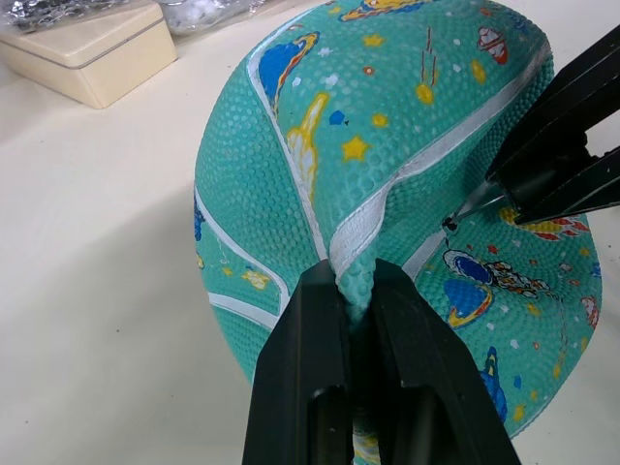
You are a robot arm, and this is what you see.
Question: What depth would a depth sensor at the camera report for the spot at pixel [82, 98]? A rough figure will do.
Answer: About 14in.

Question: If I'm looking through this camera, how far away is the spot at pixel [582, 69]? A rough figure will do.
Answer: About 4in.

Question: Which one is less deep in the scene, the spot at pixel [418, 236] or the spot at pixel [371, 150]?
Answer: The spot at pixel [371, 150].

